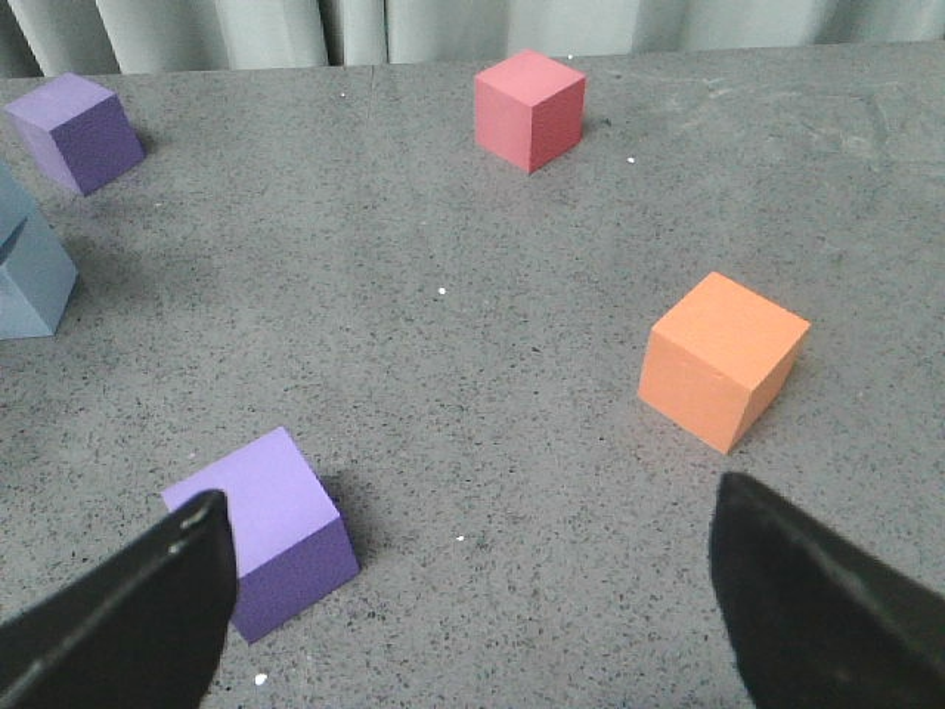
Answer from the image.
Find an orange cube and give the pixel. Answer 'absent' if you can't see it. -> x=724, y=359
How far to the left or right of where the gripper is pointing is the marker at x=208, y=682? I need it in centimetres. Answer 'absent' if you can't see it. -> absent
